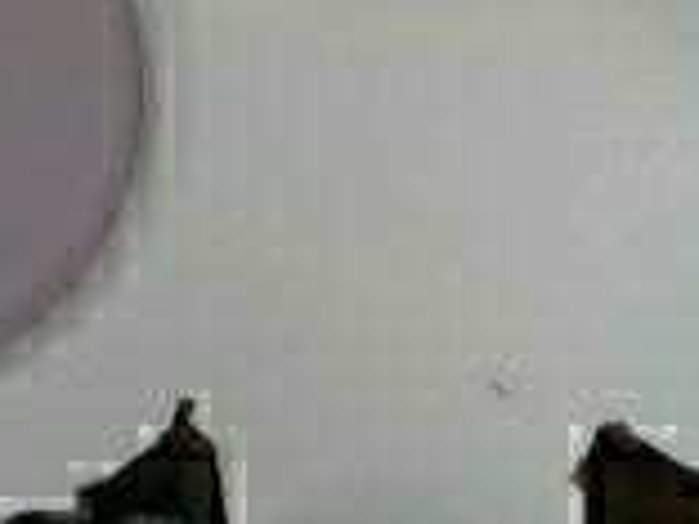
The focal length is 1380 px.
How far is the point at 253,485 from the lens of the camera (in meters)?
0.549

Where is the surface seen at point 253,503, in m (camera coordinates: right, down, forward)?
(-0.038, 0.096, 0.548)

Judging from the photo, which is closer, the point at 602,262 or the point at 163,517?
the point at 163,517

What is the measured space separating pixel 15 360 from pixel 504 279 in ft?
0.643

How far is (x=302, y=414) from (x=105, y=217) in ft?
0.364

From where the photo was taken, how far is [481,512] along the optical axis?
1.844 ft

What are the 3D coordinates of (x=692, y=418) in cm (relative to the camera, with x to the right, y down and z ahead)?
(13.4, 6.2, 57.7)

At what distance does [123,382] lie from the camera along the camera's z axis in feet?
1.766

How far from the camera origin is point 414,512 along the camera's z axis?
0.558m

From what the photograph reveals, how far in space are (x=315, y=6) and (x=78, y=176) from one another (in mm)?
117

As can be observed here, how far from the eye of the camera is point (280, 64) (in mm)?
547

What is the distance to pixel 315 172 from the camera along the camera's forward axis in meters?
0.551

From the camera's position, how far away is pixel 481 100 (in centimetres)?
56.1

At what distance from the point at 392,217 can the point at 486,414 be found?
0.087 meters

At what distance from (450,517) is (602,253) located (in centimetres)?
12.1

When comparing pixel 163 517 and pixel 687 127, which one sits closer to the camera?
pixel 163 517

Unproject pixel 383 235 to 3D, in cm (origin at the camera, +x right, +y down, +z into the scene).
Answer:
(1.3, -1.1, 55.6)

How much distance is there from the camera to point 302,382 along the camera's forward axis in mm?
551

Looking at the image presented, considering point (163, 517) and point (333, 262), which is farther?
point (333, 262)

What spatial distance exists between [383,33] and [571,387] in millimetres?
159

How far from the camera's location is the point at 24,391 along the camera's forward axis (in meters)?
0.532
